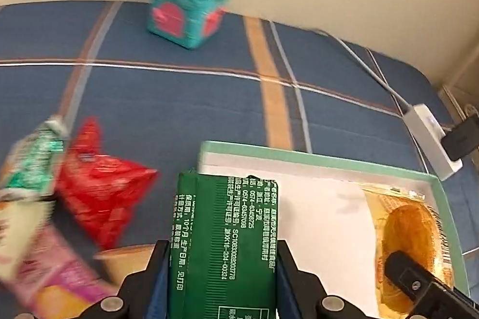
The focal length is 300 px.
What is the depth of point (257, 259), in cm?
10.4
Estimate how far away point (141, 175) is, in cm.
19.5
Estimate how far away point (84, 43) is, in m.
0.298
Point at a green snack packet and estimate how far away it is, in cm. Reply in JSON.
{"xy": [226, 256], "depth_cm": 10.4}
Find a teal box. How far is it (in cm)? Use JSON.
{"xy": [188, 5], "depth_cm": 28.1}
